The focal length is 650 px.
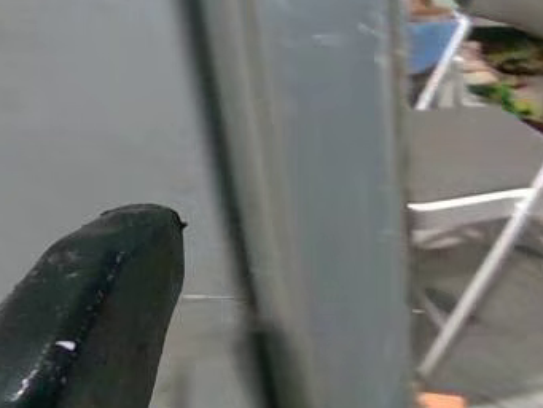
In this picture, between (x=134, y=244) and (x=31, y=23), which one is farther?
(x=31, y=23)

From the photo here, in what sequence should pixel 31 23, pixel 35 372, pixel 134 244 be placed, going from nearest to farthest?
pixel 35 372, pixel 134 244, pixel 31 23

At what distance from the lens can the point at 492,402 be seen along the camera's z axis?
42.01 inches

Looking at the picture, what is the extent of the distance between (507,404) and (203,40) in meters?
1.069

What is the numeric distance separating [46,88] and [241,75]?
0.149 feet

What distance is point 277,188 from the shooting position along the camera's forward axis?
0.164 m

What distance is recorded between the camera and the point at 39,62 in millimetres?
151

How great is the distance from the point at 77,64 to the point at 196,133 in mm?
31

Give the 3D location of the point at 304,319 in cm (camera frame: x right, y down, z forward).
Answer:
(1.0, 3.3, 18.4)

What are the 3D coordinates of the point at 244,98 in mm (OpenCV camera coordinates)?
(-6, -25, 152)

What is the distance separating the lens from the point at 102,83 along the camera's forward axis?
153mm

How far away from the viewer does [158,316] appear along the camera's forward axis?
0.308 feet

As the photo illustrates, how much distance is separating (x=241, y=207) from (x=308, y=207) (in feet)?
0.057

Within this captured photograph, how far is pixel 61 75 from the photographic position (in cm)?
15.2

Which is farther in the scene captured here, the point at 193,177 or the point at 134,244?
the point at 193,177

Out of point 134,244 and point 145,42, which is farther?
point 145,42

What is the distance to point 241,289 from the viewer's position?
0.591 feet

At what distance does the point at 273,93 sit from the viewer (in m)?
0.152

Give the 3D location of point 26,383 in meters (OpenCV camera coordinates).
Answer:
(-0.023, 0.017, 0.062)

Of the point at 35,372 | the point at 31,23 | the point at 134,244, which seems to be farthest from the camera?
the point at 31,23

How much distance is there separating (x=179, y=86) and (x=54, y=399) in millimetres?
101

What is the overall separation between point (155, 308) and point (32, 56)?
8.5 cm

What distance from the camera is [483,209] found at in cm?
91.8
